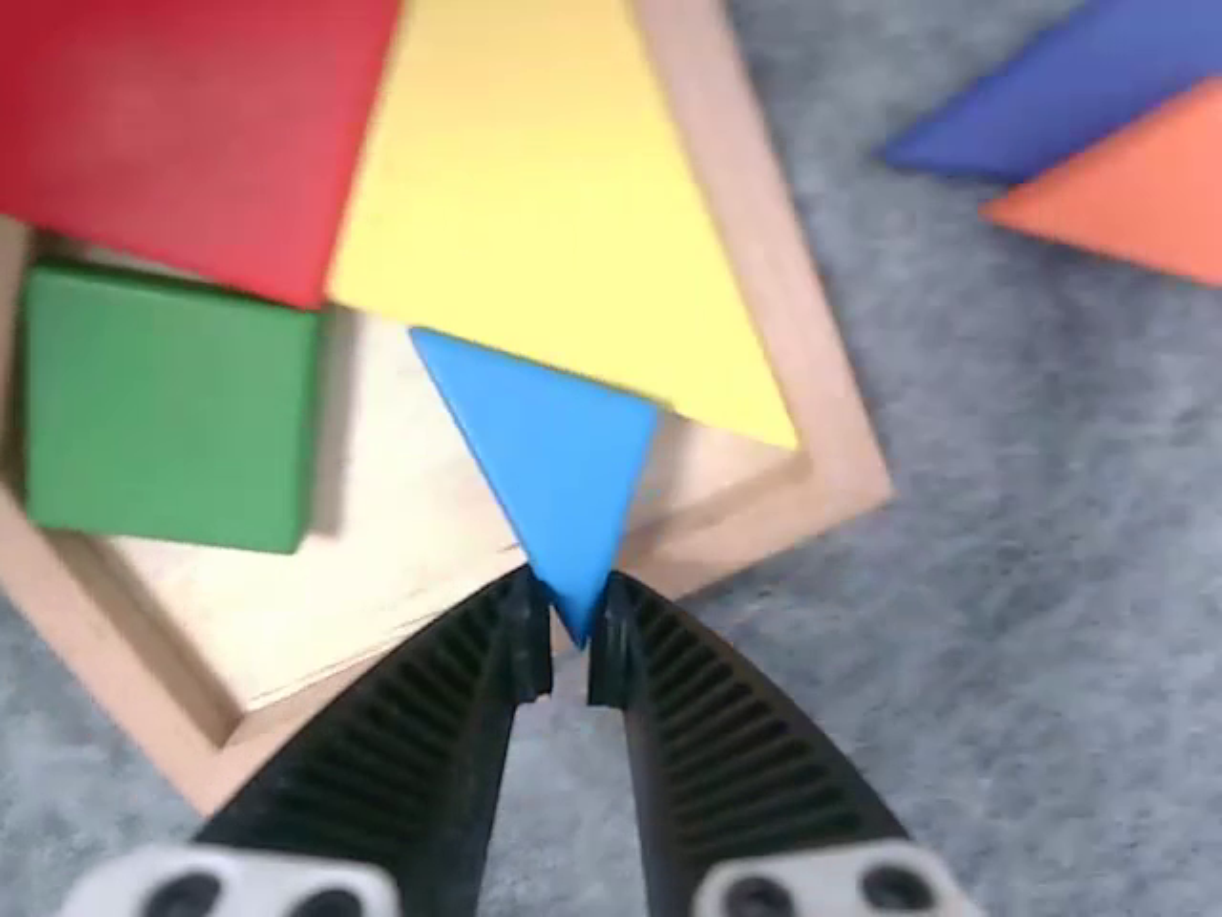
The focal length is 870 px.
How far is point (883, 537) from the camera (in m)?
0.154
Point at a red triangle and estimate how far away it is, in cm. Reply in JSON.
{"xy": [193, 115], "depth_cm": 11.5}
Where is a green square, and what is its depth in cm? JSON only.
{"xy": [174, 402], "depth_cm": 12.6}
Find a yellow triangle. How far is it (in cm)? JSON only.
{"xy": [556, 213], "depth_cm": 12.4}
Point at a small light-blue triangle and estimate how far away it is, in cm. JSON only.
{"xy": [556, 461], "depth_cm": 12.8}
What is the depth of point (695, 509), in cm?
14.7
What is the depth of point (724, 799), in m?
0.086
